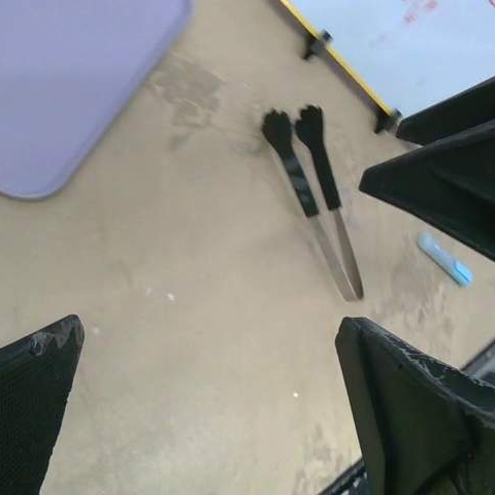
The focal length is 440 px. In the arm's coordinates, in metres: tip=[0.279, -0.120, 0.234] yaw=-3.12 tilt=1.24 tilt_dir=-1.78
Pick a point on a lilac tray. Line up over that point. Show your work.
Lilac tray: at (3, 77)
Spot straight below the gripper: (61, 370)
Offset right in the picture ≈ -0.075 m
Offset up in the picture ≈ 0.217 m
Picture right, in the arm's axes = (cos(yaw), sin(yaw)) = (cos(-3.12), sin(-3.12)) = (-1.000, -0.022)
Picture up, in the arm's axes = (-sin(yaw), cos(yaw)) = (0.022, -1.000)
Move = offset right * picture right + offset up * picture up = -0.075 * (-1.000, -0.022) + 0.217 * (0.022, -1.000) = (0.080, -0.215) m
Goal = tip + move = (0.279, -0.120) + (0.080, -0.215) = (0.359, -0.335) m
Length of the move = sqrt(0.080^2 + (-0.215)^2) = 0.229 m
Lined up before moving (within 0.02 m)? 0.229 >= 0.02, so no
